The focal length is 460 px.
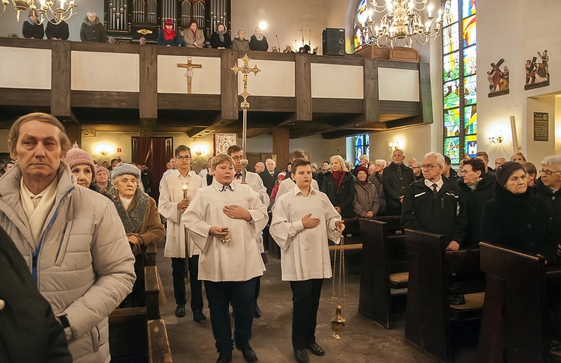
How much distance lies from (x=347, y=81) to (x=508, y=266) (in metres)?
9.42

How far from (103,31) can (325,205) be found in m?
10.0

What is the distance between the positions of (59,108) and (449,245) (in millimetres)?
9056

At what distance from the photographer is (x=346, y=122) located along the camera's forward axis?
44.8 feet

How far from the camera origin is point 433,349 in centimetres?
404

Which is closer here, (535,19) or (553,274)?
(553,274)

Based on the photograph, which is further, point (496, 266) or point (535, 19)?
point (535, 19)

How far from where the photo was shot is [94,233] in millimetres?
1875

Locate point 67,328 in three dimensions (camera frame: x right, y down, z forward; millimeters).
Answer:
(-760, 524, 1649)

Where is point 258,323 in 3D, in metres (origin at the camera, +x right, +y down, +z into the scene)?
(-0.24, 1.54, 5.02)

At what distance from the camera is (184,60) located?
439 inches

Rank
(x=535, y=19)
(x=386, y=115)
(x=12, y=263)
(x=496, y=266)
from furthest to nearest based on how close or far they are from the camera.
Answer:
(x=386, y=115)
(x=535, y=19)
(x=496, y=266)
(x=12, y=263)

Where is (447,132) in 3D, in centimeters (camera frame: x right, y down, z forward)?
(479, -142, 1323)

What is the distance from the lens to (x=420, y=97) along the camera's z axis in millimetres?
12938

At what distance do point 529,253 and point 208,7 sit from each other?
642 inches

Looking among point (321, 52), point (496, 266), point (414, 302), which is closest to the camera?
point (496, 266)

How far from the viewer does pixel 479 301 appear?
4340mm

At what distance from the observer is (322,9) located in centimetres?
1917

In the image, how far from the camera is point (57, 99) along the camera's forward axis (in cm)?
1030

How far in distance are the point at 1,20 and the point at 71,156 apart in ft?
51.1

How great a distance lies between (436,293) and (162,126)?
462 inches

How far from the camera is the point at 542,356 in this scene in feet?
9.98

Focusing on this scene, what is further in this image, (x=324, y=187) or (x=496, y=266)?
(x=324, y=187)
